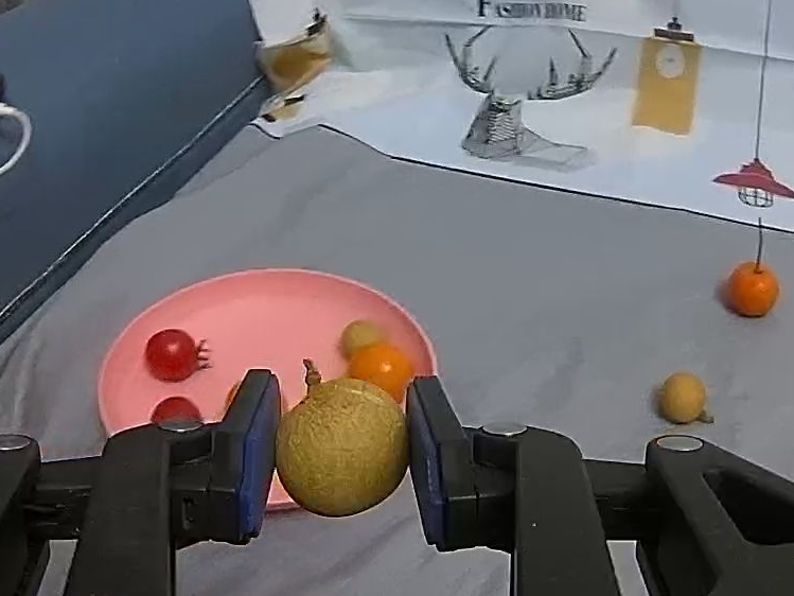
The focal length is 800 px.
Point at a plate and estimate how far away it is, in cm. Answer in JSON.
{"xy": [268, 309], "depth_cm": 52.5}
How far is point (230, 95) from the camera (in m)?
0.756
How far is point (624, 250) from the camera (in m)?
0.582
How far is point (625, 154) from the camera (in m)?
0.695
